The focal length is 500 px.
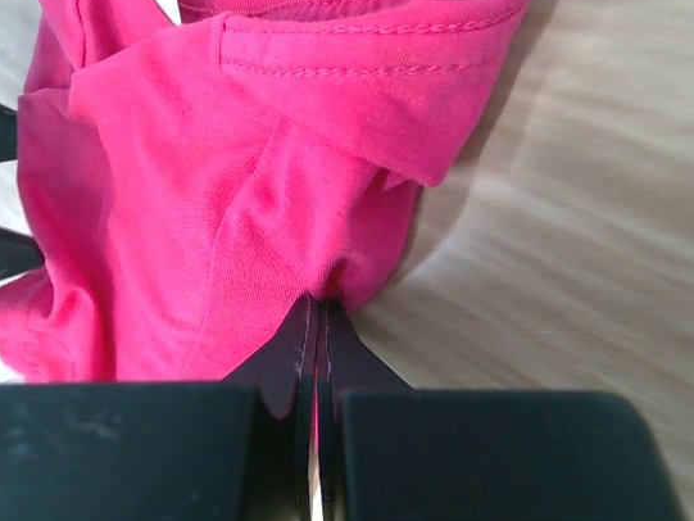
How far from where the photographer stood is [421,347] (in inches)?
5.40

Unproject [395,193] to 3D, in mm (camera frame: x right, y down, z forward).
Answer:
(12, -17, 127)

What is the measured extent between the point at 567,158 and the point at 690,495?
0.073 meters

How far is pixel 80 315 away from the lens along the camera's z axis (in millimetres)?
191

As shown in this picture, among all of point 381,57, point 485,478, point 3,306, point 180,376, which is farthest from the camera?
point 3,306

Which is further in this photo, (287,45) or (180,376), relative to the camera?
(180,376)

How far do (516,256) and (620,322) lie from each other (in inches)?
1.00

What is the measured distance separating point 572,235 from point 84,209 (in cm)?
17.9

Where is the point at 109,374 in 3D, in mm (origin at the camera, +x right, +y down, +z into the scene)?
(-94, 45, 194)

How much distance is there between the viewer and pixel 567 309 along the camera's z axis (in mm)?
113

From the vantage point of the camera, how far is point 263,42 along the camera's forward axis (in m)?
0.120

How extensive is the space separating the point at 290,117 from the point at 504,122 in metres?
0.050

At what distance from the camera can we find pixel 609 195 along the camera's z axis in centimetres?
10.5

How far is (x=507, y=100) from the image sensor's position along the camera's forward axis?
11.5 centimetres

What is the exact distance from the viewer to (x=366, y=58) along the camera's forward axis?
105mm

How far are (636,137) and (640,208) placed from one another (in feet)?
0.046

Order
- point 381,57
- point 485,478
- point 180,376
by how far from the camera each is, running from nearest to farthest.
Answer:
point 485,478 → point 381,57 → point 180,376

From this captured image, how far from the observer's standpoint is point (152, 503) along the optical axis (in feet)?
0.099

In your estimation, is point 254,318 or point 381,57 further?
point 254,318

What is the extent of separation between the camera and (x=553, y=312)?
4.53 inches

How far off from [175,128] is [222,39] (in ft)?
0.121

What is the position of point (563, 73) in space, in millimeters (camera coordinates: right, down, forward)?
(46, -40, 107)
